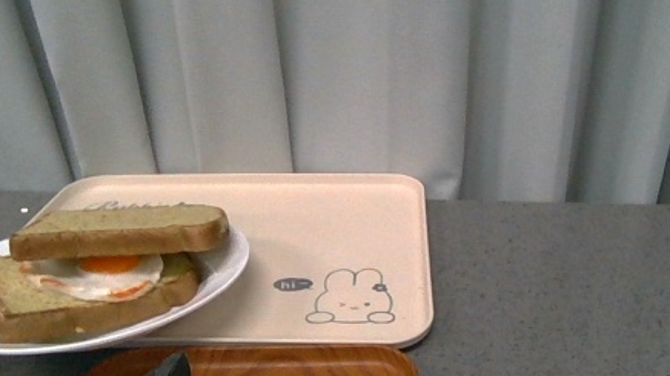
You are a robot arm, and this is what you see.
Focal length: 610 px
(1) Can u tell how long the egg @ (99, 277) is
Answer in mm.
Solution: About 88 mm
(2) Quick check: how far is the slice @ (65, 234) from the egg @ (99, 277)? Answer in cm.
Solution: About 3.7 cm
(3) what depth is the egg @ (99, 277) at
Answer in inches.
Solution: About 16.9 in
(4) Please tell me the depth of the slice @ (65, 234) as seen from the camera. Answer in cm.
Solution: About 42.3 cm
